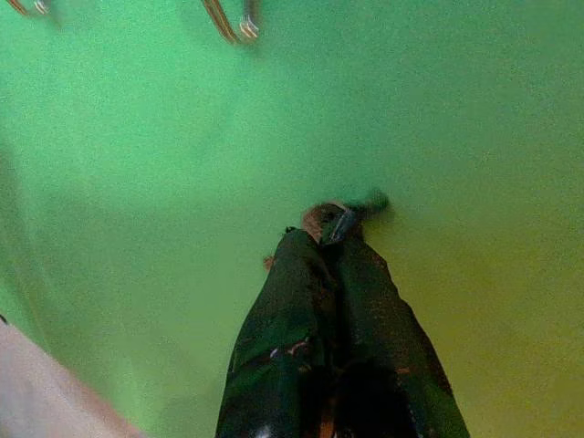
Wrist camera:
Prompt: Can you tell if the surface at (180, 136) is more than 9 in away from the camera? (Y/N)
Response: N

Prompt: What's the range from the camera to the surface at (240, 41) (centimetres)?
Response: 10.6 cm

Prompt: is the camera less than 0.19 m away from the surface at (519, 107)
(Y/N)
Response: Y

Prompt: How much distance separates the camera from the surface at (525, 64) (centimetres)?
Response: 7.5 cm

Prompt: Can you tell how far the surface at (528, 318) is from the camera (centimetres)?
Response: 9.5 cm

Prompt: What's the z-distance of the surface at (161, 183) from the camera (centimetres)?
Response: 15.7 cm

